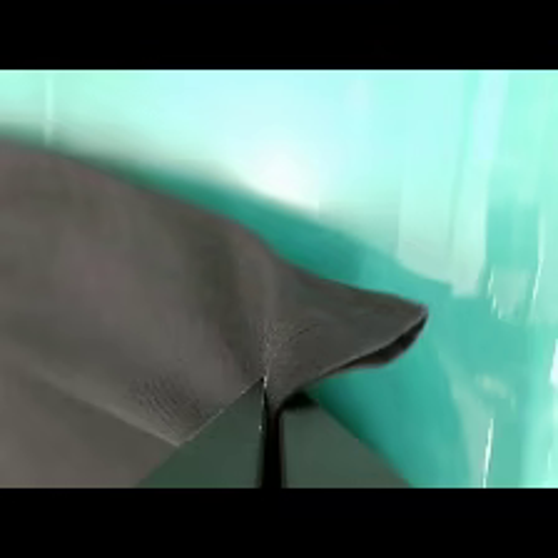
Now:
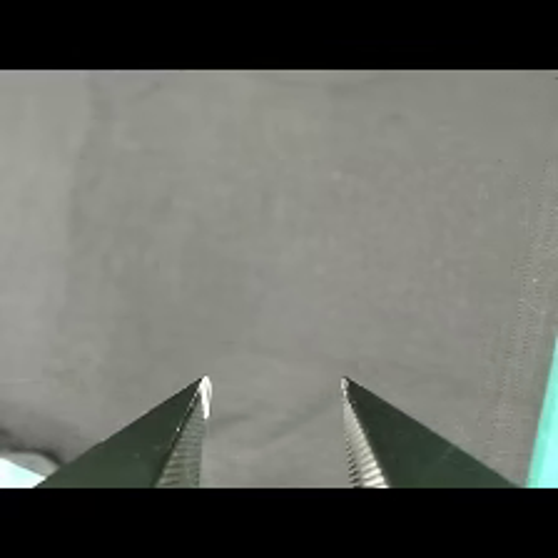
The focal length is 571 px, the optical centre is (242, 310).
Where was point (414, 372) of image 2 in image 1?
out of view
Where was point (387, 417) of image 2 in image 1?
on the gripper
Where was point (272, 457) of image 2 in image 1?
out of view
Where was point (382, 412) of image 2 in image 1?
on the gripper
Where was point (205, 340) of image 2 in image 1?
out of view
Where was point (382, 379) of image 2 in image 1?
out of view
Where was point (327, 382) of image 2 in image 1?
out of view
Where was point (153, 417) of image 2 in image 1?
on the gripper
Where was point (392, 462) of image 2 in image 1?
on the gripper
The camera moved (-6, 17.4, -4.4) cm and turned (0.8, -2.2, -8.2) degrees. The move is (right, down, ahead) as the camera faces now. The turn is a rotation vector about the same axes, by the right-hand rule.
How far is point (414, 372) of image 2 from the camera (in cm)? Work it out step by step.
In image 1: out of view, so can't triangulate
Depth by eye ~ 33.4 cm
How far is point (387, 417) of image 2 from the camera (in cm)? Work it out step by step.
In image 1: it moves with the camera, so can't triangulate
Depth by eye ~ 13.3 cm
